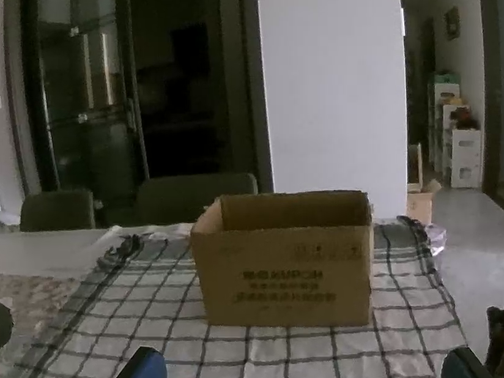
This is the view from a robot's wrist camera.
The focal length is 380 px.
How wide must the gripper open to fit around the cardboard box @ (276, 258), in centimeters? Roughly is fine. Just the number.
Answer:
23
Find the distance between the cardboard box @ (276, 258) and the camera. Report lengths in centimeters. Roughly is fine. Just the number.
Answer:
48
